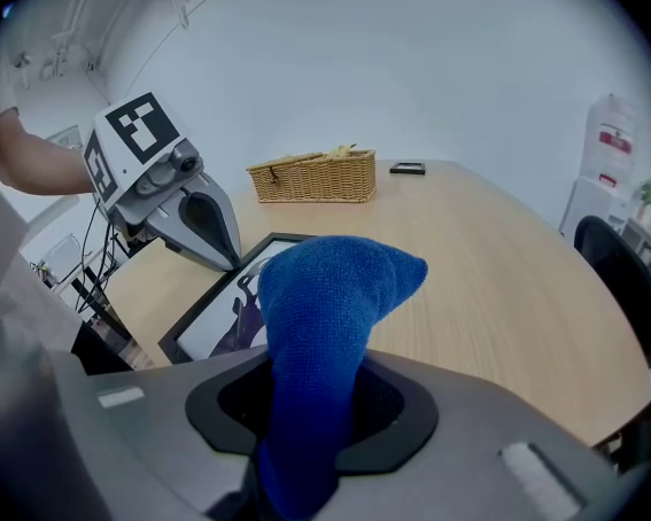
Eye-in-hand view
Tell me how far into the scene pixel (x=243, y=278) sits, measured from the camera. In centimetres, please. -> 18.3 centimeters
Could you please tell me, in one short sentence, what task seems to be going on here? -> A framed picture seems to be getting wiped with a blue cloth.
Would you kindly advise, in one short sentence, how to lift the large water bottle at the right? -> Lift it with both hands and bend your knees, as it may be heavy.
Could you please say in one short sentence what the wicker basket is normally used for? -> It is normally used for storing or carrying small items.
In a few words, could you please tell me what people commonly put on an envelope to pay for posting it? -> A postage stamp
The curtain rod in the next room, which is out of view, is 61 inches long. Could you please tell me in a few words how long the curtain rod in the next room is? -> 61 inches
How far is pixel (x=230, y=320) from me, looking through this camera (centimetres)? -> 13.7 centimeters
